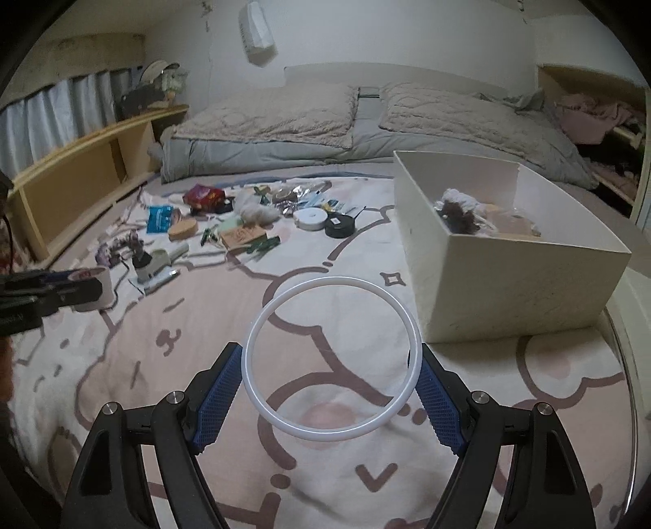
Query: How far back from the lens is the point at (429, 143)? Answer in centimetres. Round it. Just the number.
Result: 72
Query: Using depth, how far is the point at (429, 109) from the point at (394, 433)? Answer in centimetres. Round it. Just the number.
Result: 97
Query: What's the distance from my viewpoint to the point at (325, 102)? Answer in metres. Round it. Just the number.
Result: 0.78
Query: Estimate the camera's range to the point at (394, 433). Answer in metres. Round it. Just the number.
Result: 0.15
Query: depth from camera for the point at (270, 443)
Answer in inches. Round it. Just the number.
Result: 6
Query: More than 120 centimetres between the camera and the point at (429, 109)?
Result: no
